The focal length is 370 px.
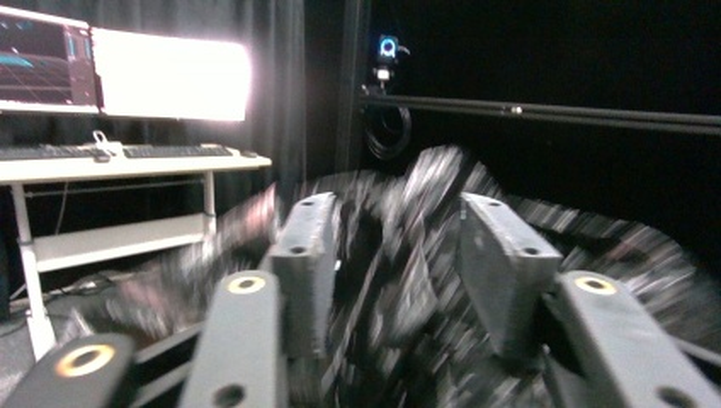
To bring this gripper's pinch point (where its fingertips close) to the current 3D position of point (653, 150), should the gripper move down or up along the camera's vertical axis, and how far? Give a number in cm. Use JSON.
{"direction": "up", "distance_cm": 14.9}

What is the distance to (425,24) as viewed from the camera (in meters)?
1.368

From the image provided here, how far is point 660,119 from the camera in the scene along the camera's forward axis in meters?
0.912

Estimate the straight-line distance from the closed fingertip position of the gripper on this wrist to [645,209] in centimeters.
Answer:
116.1

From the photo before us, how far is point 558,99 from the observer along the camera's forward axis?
1.113m

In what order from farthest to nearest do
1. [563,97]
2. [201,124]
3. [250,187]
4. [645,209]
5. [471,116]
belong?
[250,187] > [201,124] > [471,116] > [563,97] > [645,209]

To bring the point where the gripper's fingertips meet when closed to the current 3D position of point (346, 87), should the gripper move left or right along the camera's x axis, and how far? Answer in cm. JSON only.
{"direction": "left", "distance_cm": 6.9}

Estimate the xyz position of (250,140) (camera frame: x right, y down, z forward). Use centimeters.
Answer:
(-63.6, -37.2, 213.2)

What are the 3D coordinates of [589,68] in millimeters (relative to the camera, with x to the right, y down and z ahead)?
(659, -392, 1056)

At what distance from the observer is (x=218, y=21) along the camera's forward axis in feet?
6.084

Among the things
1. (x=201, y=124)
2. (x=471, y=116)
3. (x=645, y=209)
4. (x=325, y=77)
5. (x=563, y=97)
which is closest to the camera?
(x=645, y=209)

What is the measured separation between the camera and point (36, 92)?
4.528 ft

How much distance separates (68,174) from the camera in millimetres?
1181

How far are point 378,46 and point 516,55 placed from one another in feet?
1.718

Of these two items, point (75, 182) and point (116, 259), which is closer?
point (75, 182)

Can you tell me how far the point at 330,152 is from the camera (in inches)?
61.63

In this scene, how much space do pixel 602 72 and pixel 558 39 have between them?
0.163 m

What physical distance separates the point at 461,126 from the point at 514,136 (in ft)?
0.607

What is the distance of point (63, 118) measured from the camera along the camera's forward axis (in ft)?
5.184

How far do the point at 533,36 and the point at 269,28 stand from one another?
4.752 feet

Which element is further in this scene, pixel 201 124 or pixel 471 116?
pixel 201 124

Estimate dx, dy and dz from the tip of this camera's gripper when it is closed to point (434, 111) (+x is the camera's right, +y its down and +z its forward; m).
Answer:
(0.247, -0.332, 1.172)

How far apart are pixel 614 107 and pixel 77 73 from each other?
6.195 feet

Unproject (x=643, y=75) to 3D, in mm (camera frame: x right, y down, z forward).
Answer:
(758, -346, 981)

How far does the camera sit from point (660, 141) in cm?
94.6

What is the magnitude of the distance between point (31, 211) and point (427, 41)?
177.2cm
